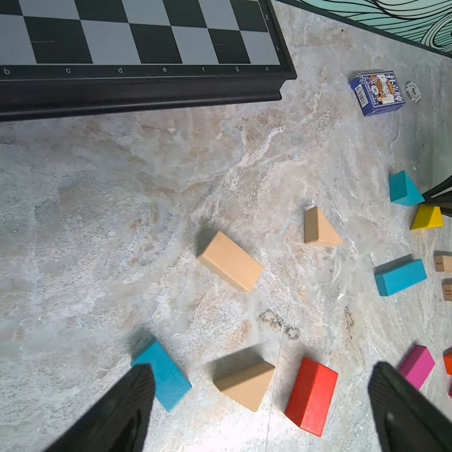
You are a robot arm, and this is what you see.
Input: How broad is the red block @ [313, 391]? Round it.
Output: 4cm
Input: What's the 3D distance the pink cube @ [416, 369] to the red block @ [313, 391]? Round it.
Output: 18cm
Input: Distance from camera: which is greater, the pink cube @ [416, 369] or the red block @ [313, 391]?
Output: The pink cube
